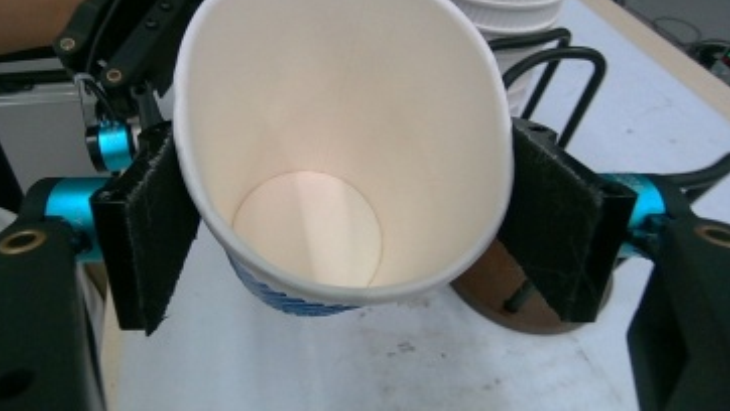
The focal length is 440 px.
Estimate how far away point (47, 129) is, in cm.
135.9
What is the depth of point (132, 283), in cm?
7.4
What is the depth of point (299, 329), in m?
0.260
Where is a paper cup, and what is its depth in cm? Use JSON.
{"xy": [343, 125], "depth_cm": 15.0}
